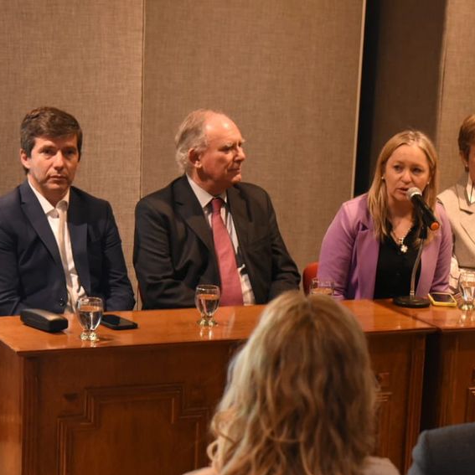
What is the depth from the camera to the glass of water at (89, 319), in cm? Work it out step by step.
Opposite edges: (92, 296), (83, 340)
Actual span parallel to the image plane ≈ 13.1 cm
Apparent span = √((92 − 83)² + (340 − 296)²) = 45 px
Focal length ≈ 1110 px
Depth = focal length × actual span / apparent span = 1110 × 13.1 / 45 = 323.1 cm
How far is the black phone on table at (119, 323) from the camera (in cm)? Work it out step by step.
Opposite edges: (102, 316), (137, 328)
Actual span parallel to the image plane ≈ 11.6 cm
Apparent span = √((137 − 102)² + (328 − 316)²) = 37 px
Depth = focal length × actual span / apparent span = 1110 × 11.6 / 37 = 348.0 cm
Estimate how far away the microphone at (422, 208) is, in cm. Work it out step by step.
Opposite edges: (412, 187), (431, 230)
Actual span parallel to the image plane ≈ 17.0 cm
Apparent span = √((431 − 412)² + (230 − 187)²) = 47 px
Depth = focal length × actual span / apparent span = 1110 × 17.0 / 47 = 401.5 cm
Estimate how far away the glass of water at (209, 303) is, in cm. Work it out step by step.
Opposite edges: (207, 284), (207, 326)
Actual span parallel to the image plane ≈ 13.4 cm
Apparent span = 326 − 284 = 42 px
Depth = focal length × actual span / apparent span = 1110 × 13.4 / 42 = 354.1 cm
